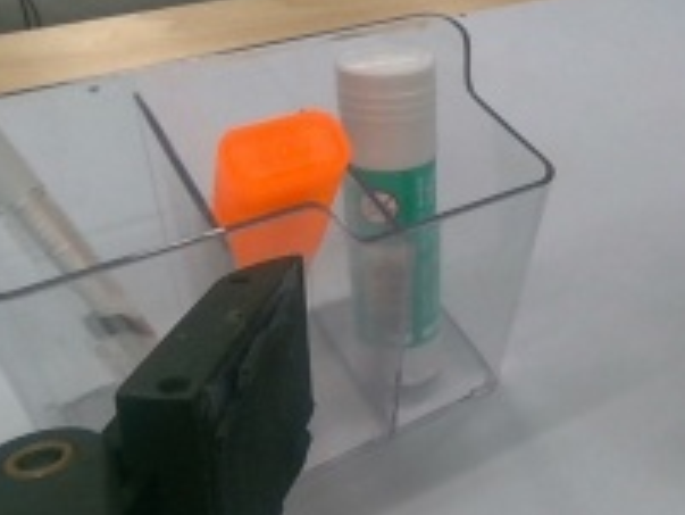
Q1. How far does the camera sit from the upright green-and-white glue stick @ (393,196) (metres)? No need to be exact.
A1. 0.20

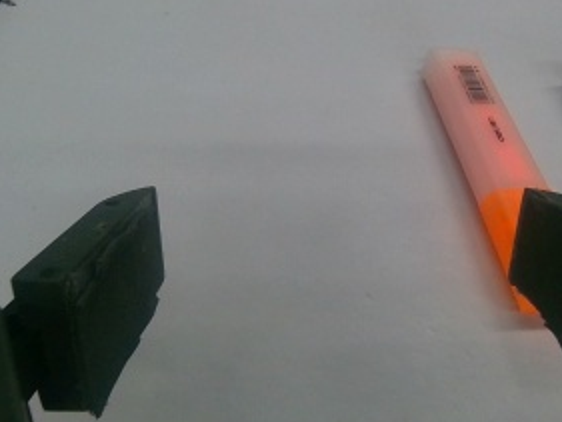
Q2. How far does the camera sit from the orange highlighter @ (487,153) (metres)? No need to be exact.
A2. 0.15

